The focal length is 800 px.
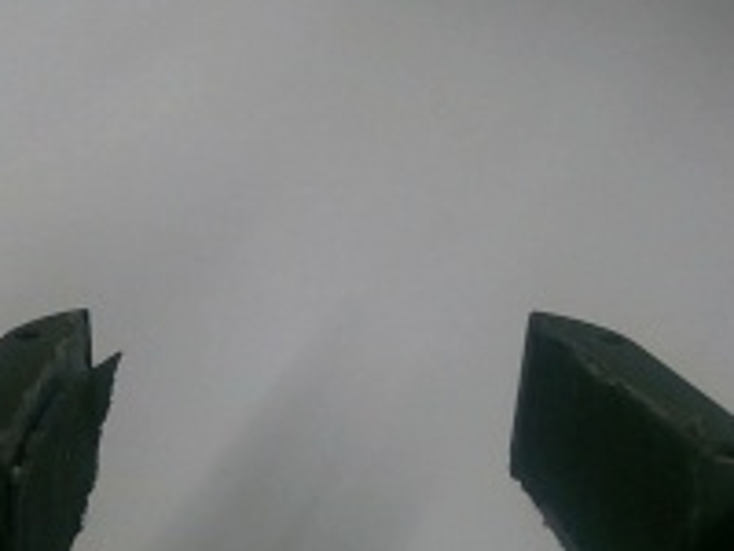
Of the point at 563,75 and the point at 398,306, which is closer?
the point at 398,306

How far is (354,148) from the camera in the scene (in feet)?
0.800

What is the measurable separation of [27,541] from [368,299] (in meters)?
0.151

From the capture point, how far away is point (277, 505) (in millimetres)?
177

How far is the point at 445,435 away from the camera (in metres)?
0.198

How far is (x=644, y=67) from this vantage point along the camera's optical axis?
11.71 inches

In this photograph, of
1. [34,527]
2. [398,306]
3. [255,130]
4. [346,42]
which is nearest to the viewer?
[34,527]

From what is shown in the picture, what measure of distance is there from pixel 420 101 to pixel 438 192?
37mm

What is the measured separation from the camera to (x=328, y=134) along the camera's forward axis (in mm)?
244

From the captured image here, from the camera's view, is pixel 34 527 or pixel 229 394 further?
pixel 229 394

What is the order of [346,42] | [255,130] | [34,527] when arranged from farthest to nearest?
1. [346,42]
2. [255,130]
3. [34,527]

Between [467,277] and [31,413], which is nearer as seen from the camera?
[31,413]

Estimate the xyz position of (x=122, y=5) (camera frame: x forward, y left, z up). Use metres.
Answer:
(0.255, 0.080, 0.088)

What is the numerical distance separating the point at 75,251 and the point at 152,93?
62 mm

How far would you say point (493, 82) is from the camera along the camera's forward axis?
0.903 ft

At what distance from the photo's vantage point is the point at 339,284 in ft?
0.704

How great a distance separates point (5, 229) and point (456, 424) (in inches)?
4.96

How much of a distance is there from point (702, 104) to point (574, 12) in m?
0.055

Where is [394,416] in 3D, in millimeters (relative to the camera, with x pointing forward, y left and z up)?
(197, -6, -35)

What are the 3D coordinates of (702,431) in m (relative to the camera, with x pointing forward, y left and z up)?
(0.078, -0.030, -0.014)

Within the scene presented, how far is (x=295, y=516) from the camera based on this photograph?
17.7cm

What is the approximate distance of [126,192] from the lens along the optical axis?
0.702 feet
